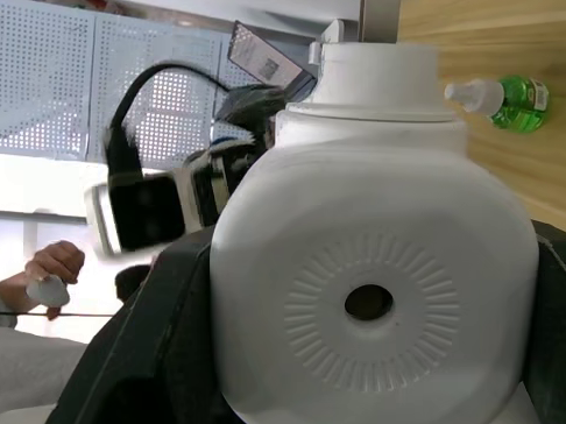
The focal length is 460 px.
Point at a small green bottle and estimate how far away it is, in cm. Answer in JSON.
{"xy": [514, 101], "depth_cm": 34.9}
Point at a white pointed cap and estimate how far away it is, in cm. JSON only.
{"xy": [480, 96], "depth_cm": 34.7}
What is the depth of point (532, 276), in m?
0.076
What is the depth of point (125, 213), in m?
0.231
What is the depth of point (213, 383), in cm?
8.0
